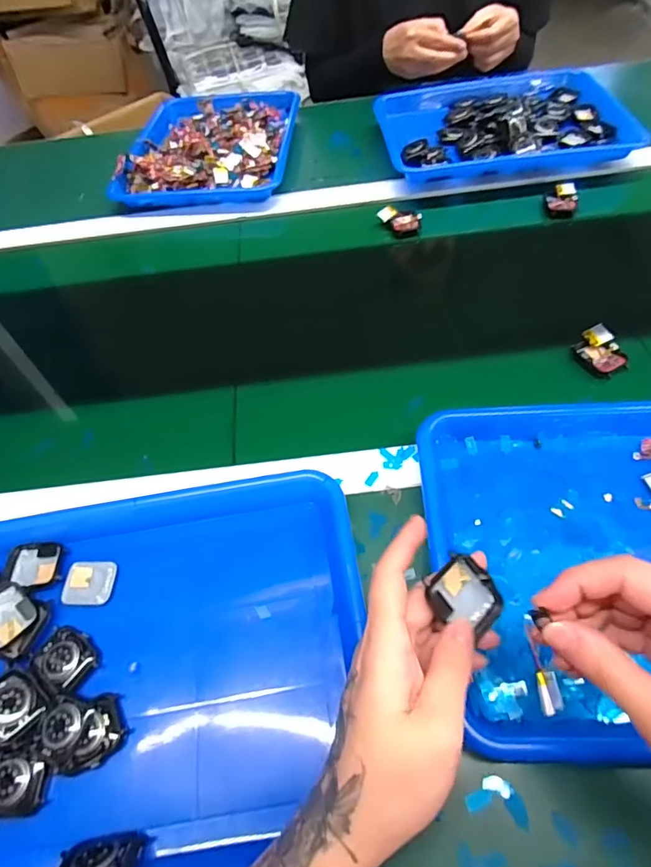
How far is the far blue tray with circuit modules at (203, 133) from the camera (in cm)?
76.9
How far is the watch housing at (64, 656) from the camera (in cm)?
35.4
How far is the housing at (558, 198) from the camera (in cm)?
63.4
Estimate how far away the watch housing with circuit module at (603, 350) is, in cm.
48.2
